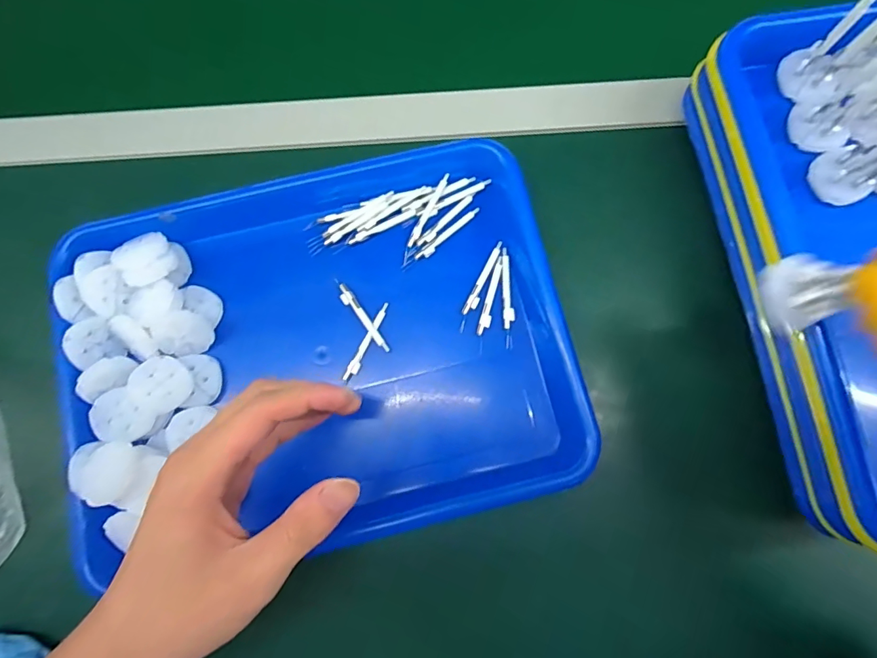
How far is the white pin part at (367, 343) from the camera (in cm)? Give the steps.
Edges: (388, 304), (344, 383)
Actual span ≈ 6.4 cm
Span in pixels = √((388 - 344)² + (383 - 304)²) = 90 px
Focal length ≈ 480 px
Depth = focal length × actual span / span in pixels = 480 × 6.4 / 90 = 34.1 cm
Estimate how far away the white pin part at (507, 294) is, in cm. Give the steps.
Edges: (505, 249), (508, 331)
Actual span ≈ 5.9 cm
Span in pixels = √((508 - 505)² + (331 - 249)²) = 82 px
Depth = focal length × actual span / span in pixels = 480 × 5.9 / 82 = 34.5 cm
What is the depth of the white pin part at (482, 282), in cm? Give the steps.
Edges: (501, 242), (463, 315)
Actual span ≈ 5.9 cm
Span in pixels = √((501 - 463)² + (315 - 242)²) = 82 px
Depth = focal length × actual span / span in pixels = 480 × 5.9 / 82 = 34.5 cm
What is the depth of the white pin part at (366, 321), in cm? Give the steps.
Edges: (338, 286), (389, 348)
Actual span ≈ 5.7 cm
Span in pixels = √((389 - 338)² + (348 - 286)²) = 80 px
Depth = focal length × actual span / span in pixels = 480 × 5.7 / 80 = 34.2 cm
